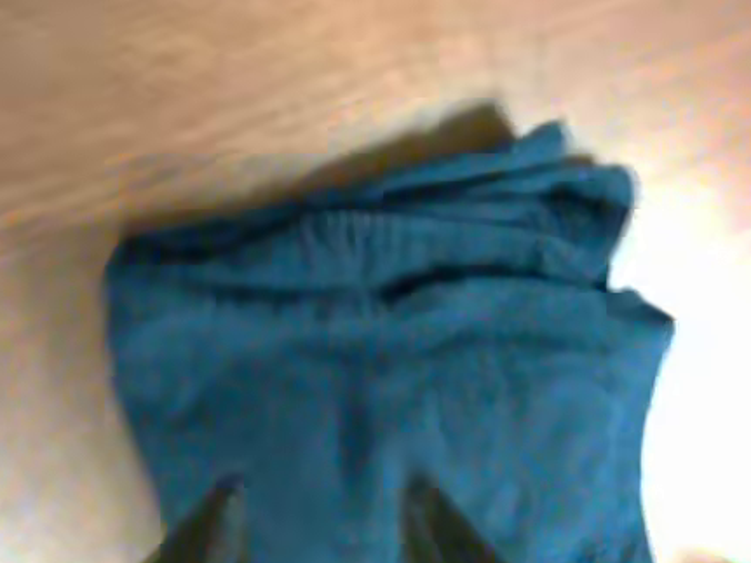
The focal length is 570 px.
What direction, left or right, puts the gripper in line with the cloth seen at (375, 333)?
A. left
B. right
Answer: B
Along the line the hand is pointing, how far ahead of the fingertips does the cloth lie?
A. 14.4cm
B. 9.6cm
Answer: A
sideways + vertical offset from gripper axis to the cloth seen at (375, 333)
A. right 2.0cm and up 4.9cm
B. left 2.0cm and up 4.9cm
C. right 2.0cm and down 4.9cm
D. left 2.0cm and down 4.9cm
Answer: C
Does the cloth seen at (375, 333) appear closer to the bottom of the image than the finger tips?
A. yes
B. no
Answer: B
